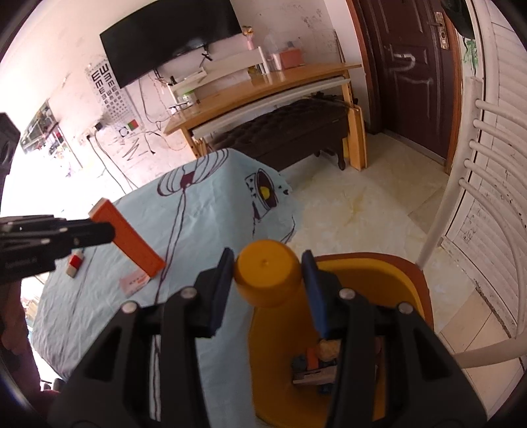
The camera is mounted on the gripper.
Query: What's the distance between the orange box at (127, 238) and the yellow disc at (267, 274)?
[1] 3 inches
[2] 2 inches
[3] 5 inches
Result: [3]
